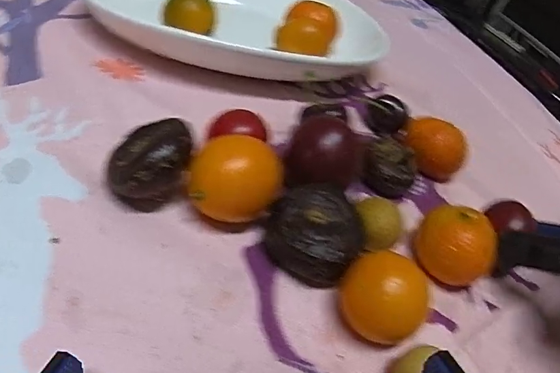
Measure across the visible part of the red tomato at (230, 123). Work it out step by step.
Actual size ≈ 2.6 cm
Opposite edges: (210, 123), (265, 125)
Apparent size = √((265 - 210)² + (125 - 123)²) = 55 px
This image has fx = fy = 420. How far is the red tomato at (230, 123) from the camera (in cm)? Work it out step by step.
Distance = focal length · actual size / apparent size = 420 · 2.6 / 55 = 19.9 cm
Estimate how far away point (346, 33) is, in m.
0.344
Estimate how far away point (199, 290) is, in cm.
15.7
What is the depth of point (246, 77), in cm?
26.0
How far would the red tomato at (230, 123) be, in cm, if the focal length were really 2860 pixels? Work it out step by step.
Distance = focal length · actual size / apparent size = 2860 · 2.6 / 55 = 135.2 cm
